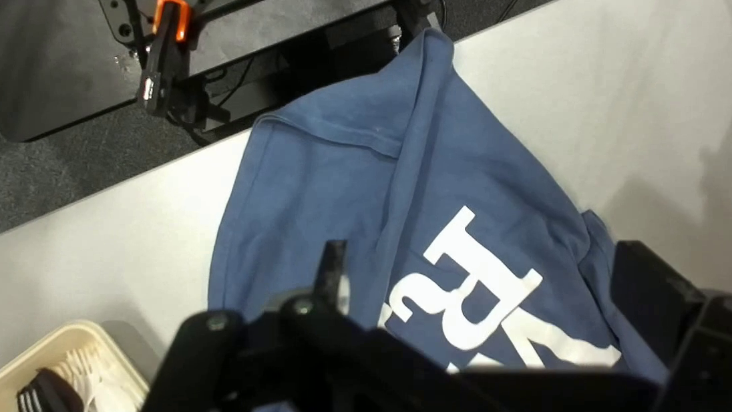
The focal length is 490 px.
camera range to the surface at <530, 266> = 47.5 centimeters
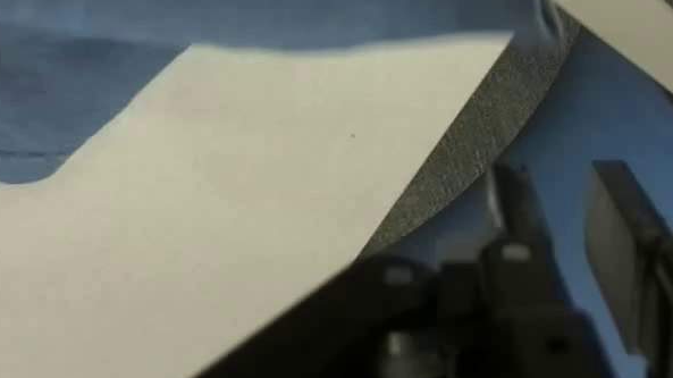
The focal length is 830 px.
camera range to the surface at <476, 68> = 39.7 centimeters
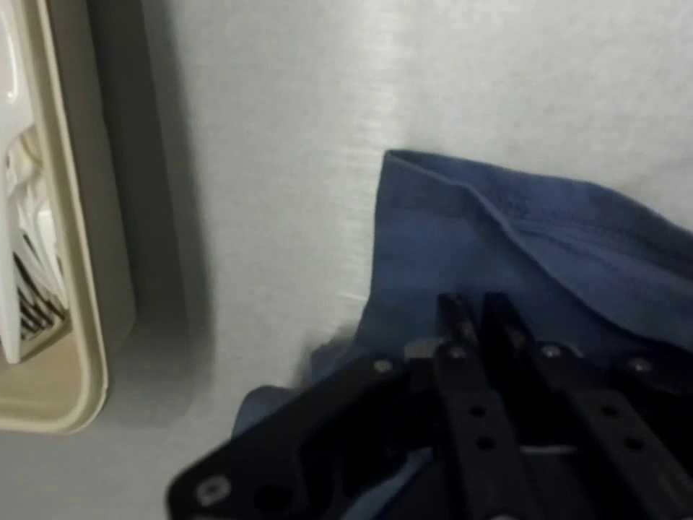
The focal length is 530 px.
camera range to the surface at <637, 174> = 15.7 centimeters
